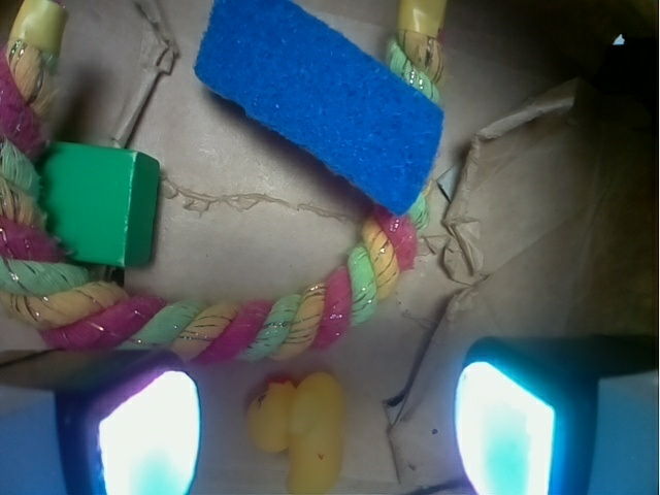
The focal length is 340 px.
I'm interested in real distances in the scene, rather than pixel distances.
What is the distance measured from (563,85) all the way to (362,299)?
97 millimetres

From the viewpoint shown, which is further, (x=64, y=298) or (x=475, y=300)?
(x=475, y=300)

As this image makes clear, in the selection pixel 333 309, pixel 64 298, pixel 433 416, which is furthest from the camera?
pixel 433 416

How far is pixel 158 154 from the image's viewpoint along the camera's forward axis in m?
0.10

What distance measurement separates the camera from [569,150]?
0.11 meters

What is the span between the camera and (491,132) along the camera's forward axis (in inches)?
3.82

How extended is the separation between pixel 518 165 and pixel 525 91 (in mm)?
25

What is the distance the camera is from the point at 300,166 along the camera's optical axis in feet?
0.36

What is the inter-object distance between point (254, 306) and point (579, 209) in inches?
4.53

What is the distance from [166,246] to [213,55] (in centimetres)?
5.6

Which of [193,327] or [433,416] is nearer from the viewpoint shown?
[193,327]

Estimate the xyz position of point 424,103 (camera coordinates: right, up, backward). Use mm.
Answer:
(25, 33, -74)

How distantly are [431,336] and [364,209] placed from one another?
0.164 ft

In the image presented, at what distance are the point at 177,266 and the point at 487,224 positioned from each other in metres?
0.10

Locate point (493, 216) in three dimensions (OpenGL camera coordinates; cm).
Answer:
(6.1, 1.2, -11.3)

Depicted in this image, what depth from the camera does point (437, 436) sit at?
0.389 feet

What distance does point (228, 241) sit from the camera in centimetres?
10.7

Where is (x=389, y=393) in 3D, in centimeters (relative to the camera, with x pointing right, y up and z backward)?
(2.6, -4.9, -11.8)

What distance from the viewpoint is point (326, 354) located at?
114mm

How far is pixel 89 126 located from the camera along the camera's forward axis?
0.10 meters

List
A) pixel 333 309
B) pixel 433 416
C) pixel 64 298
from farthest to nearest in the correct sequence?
1. pixel 433 416
2. pixel 333 309
3. pixel 64 298

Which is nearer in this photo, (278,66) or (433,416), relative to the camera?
(278,66)

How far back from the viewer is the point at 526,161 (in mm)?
111
